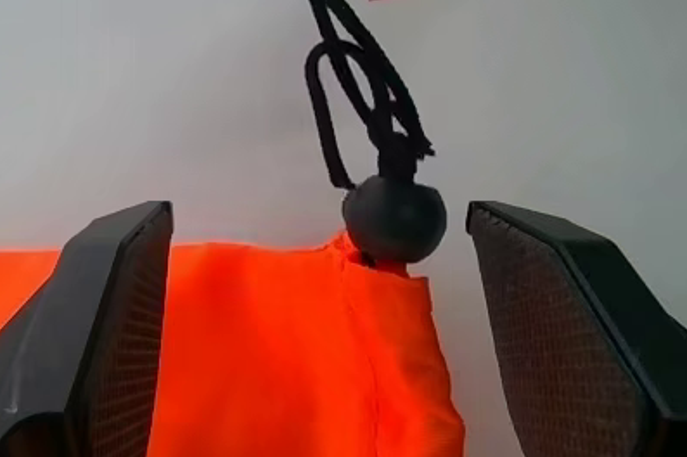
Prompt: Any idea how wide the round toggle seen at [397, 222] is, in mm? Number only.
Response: 16

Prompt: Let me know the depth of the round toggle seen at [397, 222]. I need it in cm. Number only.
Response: 10.8

